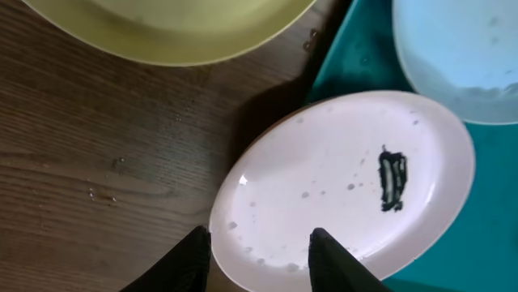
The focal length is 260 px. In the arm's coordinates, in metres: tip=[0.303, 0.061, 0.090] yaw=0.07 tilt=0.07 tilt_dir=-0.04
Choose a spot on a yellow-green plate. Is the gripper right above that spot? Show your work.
Yellow-green plate: at (167, 32)
Where the gripper would land: (250, 149)
Error right in the picture ≈ -0.046 m
Error up in the picture ≈ 0.063 m
Picture right, in the arm's axes = (cos(yaw), sin(yaw)) = (cos(0.07), sin(0.07)) = (0.998, 0.070)
Picture up, in the arm's axes = (-sin(yaw), cos(yaw)) = (-0.070, 0.998)
Move = error right * picture right + error up * picture up = -0.046 * (0.998, 0.070) + 0.063 * (-0.070, 0.998) = (-0.050, 0.060) m
New position = tip + move = (0.303, 0.061) + (-0.050, 0.060) = (0.253, 0.121) m
Distance to move = sqrt((-0.050)^2 + 0.060^2) = 0.078 m
Lined up (within 0.02 m)? 0.078 >= 0.02, so no
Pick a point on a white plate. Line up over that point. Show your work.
White plate: at (301, 186)
Where the gripper would land: (250, 149)
Error right in the picture ≈ 0.037 m
Error up in the picture ≈ -0.035 m
Picture right, in the arm's axes = (cos(yaw), sin(yaw)) = (cos(0.07), sin(0.07)) = (0.998, 0.070)
Picture up, in the arm's axes = (-sin(yaw), cos(yaw)) = (-0.070, 0.998)
Move = error right * picture right + error up * picture up = 0.037 * (0.998, 0.070) + (-0.035) * (-0.070, 0.998) = (0.039, -0.032) m
New position = tip + move = (0.303, 0.061) + (0.039, -0.032) = (0.342, 0.029) m
Distance to move = sqrt(0.039^2 + (-0.032)^2) = 0.050 m
Lined up before the move (within 0.02 m)? 0.050 >= 0.02, so no
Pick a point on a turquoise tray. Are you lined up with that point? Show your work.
Turquoise tray: at (468, 263)
Where the gripper would land: (250, 149)
Error right in the picture ≈ 0.225 m
Error up in the picture ≈ -0.151 m
Picture right, in the arm's axes = (cos(yaw), sin(yaw)) = (cos(0.07), sin(0.07)) = (0.998, 0.070)
Picture up, in the arm's axes = (-sin(yaw), cos(yaw)) = (-0.070, 0.998)
Move = error right * picture right + error up * picture up = 0.225 * (0.998, 0.070) + (-0.151) * (-0.070, 0.998) = (0.235, -0.135) m
New position = tip + move = (0.303, 0.061) + (0.235, -0.135) = (0.538, -0.074) m
Distance to move = sqrt(0.235^2 + (-0.135)^2) = 0.271 m
Lined up (within 0.02 m)? 0.271 >= 0.02, so no
